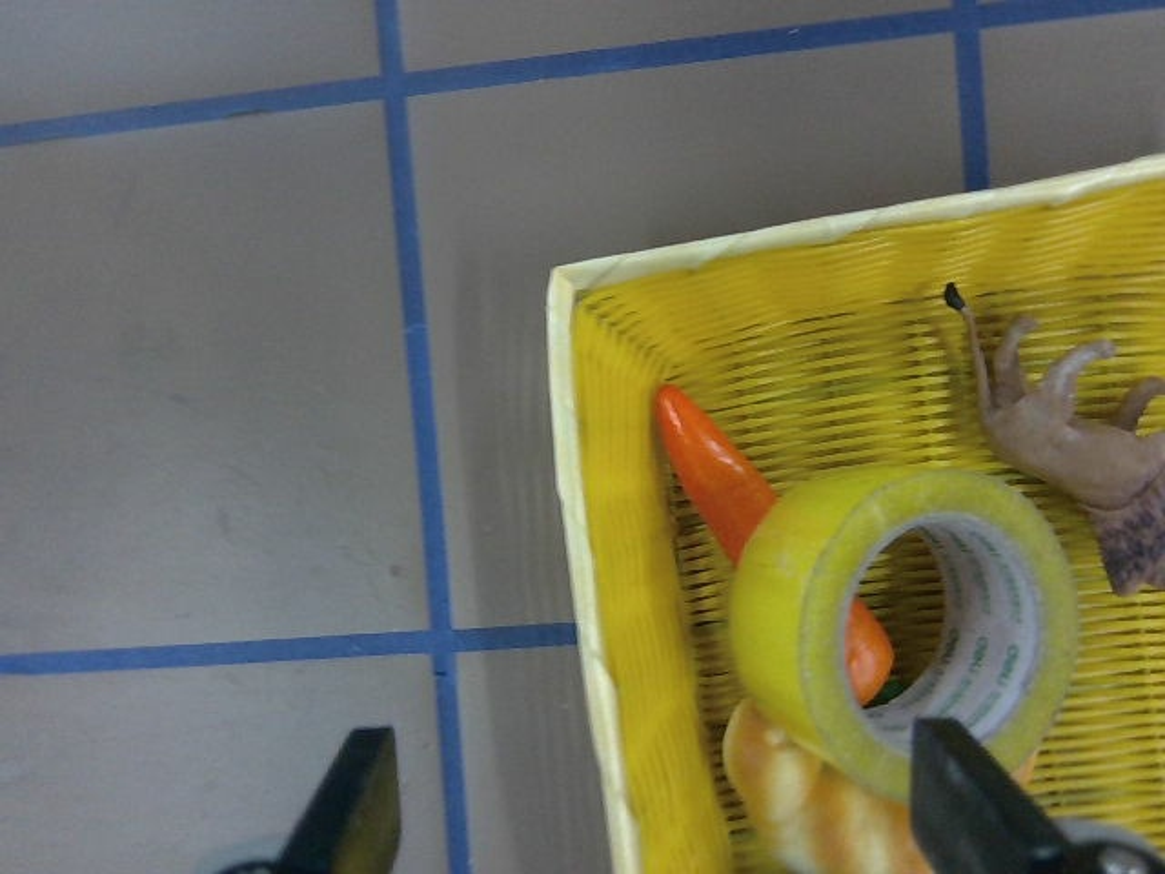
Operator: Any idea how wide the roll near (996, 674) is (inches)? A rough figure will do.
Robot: 5 in wide.
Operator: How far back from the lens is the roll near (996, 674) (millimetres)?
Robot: Estimated at 305 mm.
